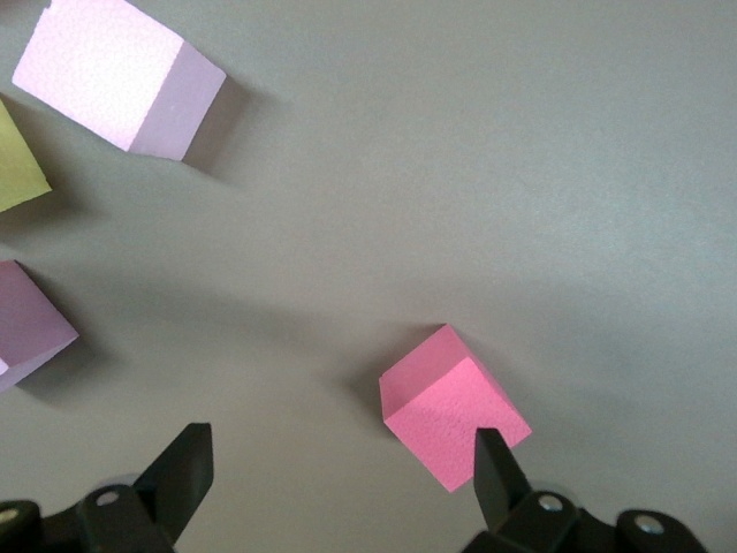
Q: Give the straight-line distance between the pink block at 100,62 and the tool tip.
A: 20.4 cm.
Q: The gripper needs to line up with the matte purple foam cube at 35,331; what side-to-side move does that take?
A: 19.1 cm to the left.
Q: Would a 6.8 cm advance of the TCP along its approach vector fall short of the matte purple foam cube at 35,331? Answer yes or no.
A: Yes.
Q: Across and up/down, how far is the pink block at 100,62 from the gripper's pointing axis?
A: 11.5 cm to the left, 15.9 cm up.
